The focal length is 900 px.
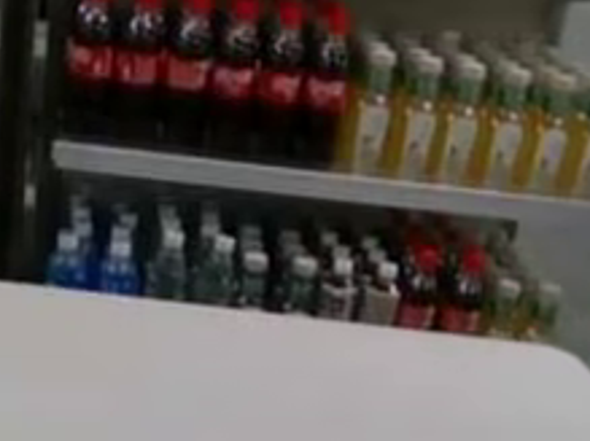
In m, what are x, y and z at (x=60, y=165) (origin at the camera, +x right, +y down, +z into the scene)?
(-0.348, -0.080, 1.307)

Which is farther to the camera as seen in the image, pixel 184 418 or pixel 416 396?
pixel 416 396

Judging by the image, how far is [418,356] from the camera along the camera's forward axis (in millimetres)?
656

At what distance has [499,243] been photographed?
170.0cm

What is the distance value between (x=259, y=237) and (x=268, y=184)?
0.569 feet

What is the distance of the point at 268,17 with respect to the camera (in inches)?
54.51

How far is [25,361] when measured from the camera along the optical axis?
1.752ft

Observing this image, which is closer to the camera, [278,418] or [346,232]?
[278,418]

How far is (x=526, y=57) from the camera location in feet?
5.249

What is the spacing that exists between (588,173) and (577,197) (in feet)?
0.135

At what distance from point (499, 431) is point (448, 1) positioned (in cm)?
126.5

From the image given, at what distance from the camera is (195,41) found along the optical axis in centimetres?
134.2

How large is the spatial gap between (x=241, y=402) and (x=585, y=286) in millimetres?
1339

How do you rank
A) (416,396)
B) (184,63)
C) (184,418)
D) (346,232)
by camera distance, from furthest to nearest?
1. (346,232)
2. (184,63)
3. (416,396)
4. (184,418)

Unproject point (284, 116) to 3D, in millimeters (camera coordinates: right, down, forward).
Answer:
(-21, -155, 1397)

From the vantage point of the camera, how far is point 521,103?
1444 mm

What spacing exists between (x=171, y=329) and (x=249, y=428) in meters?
0.126

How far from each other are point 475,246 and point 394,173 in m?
0.222

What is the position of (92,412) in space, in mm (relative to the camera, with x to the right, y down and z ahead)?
(-116, 110, 496)

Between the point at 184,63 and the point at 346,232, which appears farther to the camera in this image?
the point at 346,232

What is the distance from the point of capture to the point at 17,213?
1265 millimetres

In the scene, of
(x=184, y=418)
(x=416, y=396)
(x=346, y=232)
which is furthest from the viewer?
(x=346, y=232)

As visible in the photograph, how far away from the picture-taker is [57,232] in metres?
1.393
